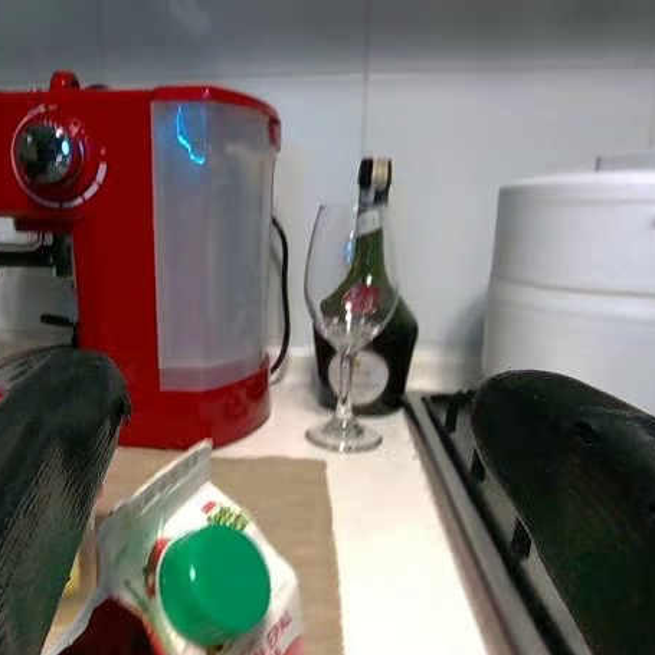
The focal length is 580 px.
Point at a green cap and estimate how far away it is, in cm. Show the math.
Position in the image: (215, 579)
Opposite edges: (193, 532), (235, 637)
Apparent size = √((235 - 193)² + (637 - 532)²) = 113 px
Physical size ≈ 2.8 cm
Distance = focal length · physical size / apparent size = 580 · 2.8 / 113 = 14.4 cm
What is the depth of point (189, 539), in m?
0.15
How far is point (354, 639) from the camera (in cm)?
25.6
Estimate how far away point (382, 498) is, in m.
0.38
